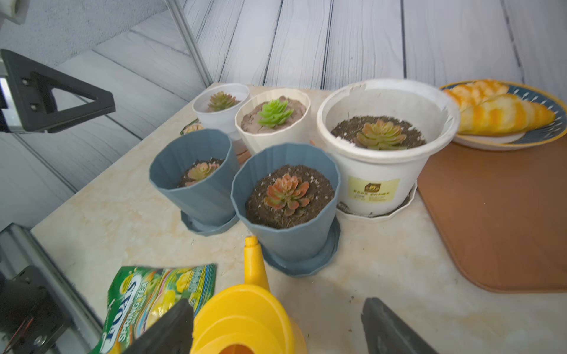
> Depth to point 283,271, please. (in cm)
about 28.9 cm
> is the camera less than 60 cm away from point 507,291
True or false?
true
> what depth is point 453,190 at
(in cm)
about 31.8 cm
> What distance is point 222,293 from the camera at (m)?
about 0.183 m
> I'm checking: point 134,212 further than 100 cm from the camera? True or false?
false
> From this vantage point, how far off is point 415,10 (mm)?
about 416 mm
